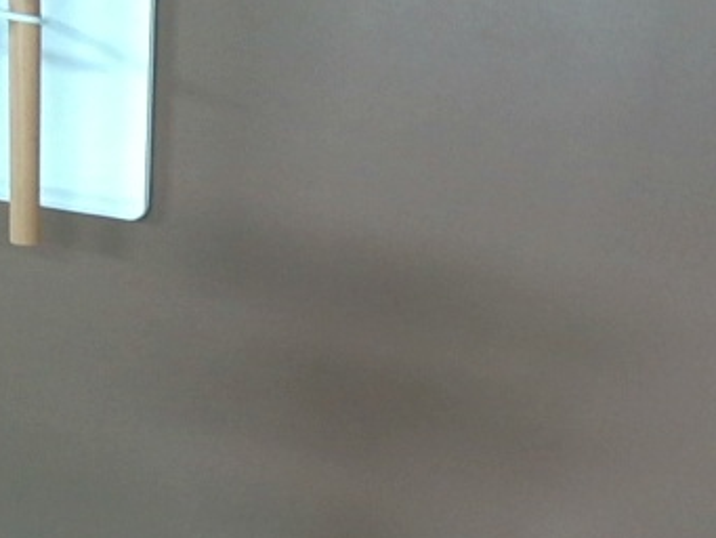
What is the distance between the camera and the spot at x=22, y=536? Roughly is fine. 67 centimetres.
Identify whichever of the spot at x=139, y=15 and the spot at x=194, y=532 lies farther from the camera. The spot at x=194, y=532.
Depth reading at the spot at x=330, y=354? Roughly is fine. 59 centimetres.
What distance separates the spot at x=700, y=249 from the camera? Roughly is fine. 54 centimetres.
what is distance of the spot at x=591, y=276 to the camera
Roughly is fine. 55 centimetres.
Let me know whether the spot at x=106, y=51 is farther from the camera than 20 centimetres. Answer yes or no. Yes.
